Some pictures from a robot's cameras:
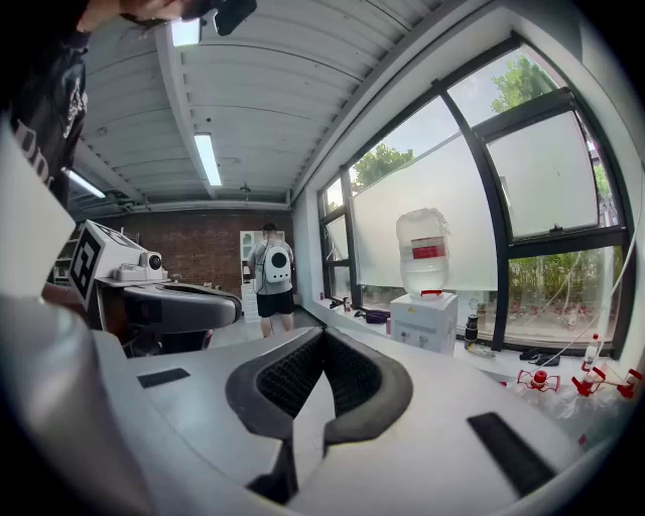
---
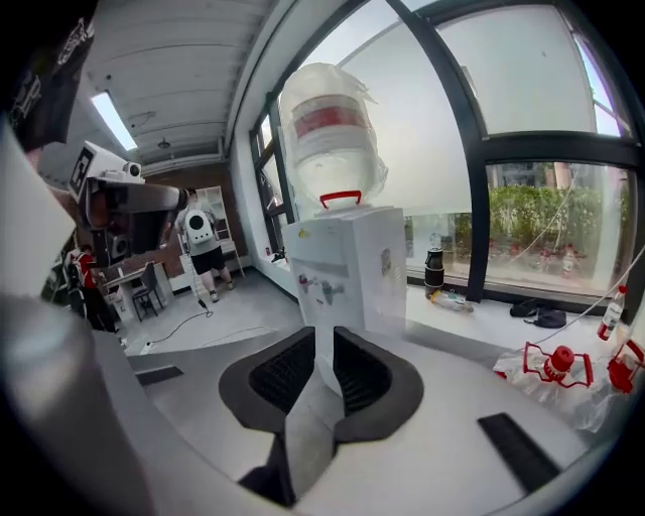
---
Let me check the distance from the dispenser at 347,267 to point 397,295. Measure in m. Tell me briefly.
Estimated: 0.25 metres.

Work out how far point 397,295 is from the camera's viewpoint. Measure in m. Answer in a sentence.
I'd estimate 0.45 metres.

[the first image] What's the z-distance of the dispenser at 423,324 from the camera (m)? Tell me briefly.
Somewhere near 0.63 metres.

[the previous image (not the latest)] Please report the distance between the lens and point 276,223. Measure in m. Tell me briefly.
Around 3.69 metres.

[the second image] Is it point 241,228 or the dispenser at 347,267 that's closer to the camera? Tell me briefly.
Should be the dispenser at 347,267.

